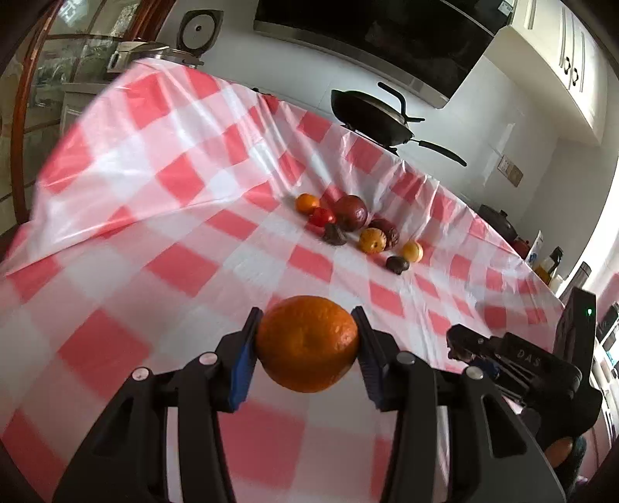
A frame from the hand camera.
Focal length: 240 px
- true distance the red-and-white checked tablecloth near x=155, y=201 to the black pan near x=371, y=116: 60.6 cm
- true distance the pot near x=497, y=222 to the surface at x=210, y=223: 102.1 cm
- true distance the surface at x=345, y=197 to the surface at x=410, y=79: 75.4 cm
